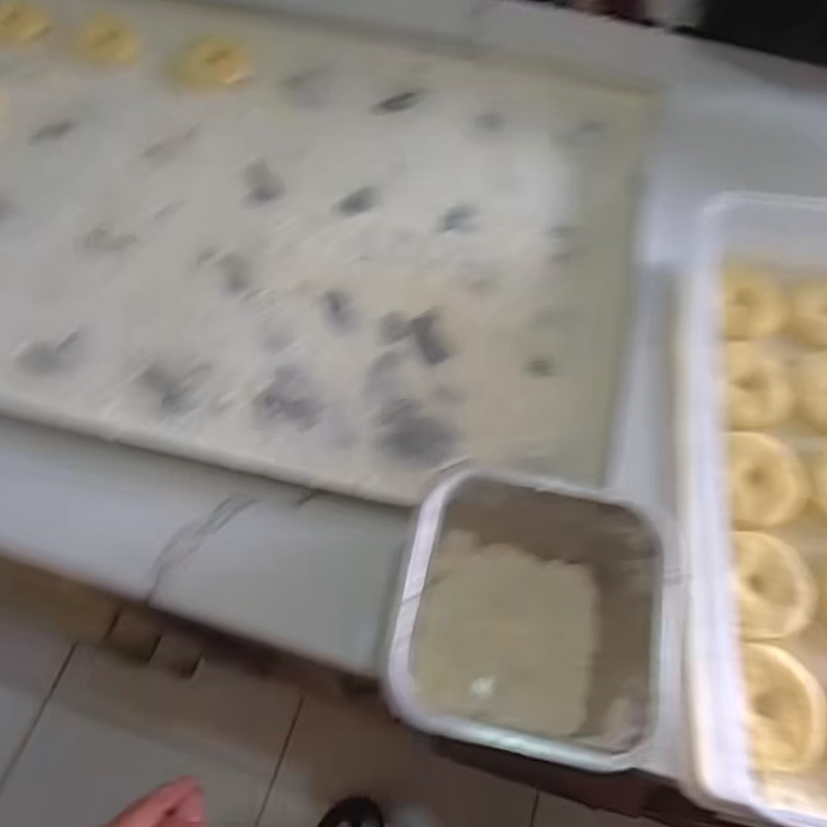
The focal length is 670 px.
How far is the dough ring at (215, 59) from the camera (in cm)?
57.6
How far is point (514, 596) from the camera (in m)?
0.292
